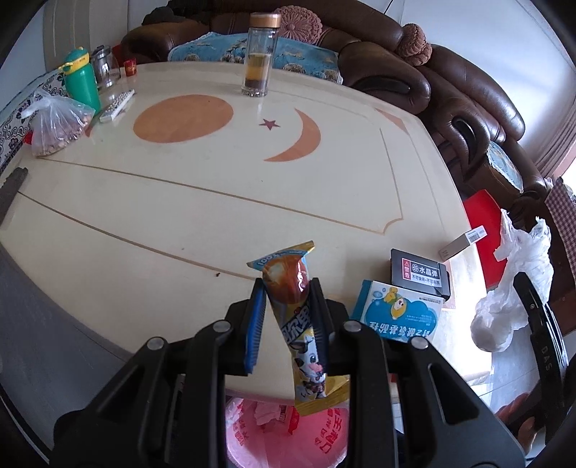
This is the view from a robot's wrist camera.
**Question:** What's the z-distance of the surface at x=282, y=105 from the camera? I need it in centimetres.
**Answer:** The camera is 43.4 cm from the surface at x=282, y=105.

**Question:** Work out how far the surface at x=455, y=203 is from the camera's viewpoint. I need it in centimetres.
**Answer:** I'd say 39.3 cm.

**Question:** Depth estimate for the surface at x=287, y=105, please. I need it in centimetres.
**Answer:** Looks like 43.8 cm.

**Question:** The surface at x=455, y=203 is how far from the surface at x=256, y=54? I need it in centimetres.
**Answer:** I get 54.6 cm.

**Question:** How far is the surface at x=263, y=46 from where the picture was taken? I need it in centimetres.
**Answer:** About 34.2 cm from the camera.

**Question:** Taking the surface at x=256, y=54 as the reference, how far behind it is the surface at x=266, y=77 in depth? I need it in centimetres.
**Answer:** Roughly 5.9 cm farther from the camera.

**Question:** what's the real distance the surface at x=282, y=105 to the surface at x=263, y=46
I need it in centimetres.
**Answer:** It's about 14.9 cm.

